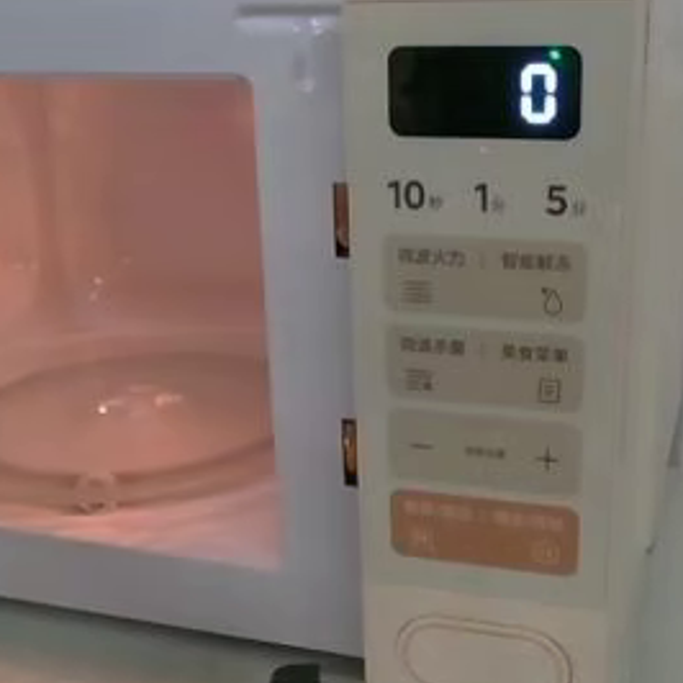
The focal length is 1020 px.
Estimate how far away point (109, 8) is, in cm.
29.4
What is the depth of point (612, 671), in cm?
32.8
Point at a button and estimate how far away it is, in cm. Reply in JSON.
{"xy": [463, 658], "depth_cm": 33.0}
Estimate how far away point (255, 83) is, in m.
0.290
